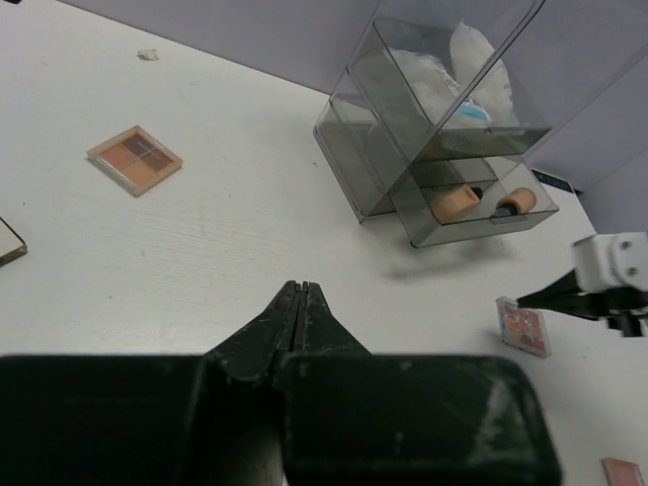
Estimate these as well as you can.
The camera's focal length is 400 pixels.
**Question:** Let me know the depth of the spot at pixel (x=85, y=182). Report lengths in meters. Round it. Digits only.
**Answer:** 0.39

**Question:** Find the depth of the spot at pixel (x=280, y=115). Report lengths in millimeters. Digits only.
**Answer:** 568

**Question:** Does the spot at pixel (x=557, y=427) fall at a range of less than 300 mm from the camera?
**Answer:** No

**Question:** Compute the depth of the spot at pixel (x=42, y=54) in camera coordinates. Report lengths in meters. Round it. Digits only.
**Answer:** 0.46

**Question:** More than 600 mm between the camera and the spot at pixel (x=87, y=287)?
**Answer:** No

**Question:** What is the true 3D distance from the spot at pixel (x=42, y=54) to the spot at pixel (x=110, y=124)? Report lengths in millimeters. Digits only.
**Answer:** 125

